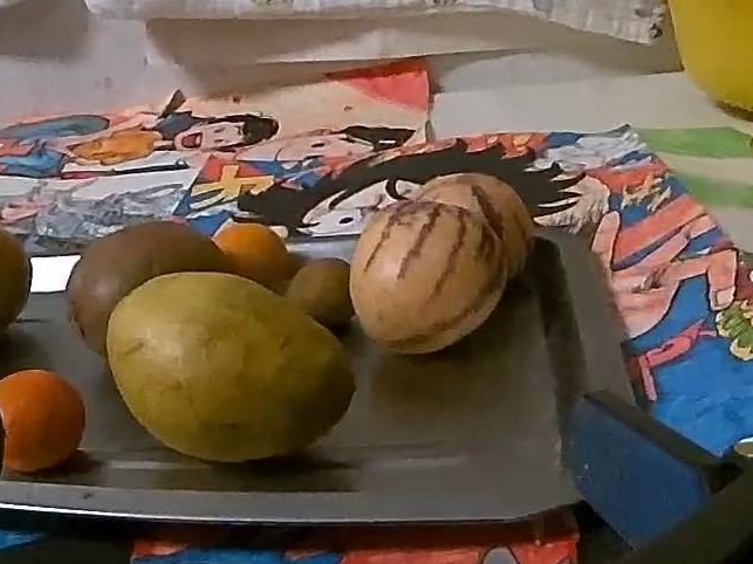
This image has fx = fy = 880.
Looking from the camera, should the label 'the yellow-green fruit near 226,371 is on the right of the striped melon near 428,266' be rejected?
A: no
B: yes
B
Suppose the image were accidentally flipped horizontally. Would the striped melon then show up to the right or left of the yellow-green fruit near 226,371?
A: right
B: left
B
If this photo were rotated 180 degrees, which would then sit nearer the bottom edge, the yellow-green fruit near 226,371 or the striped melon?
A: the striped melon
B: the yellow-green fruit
A
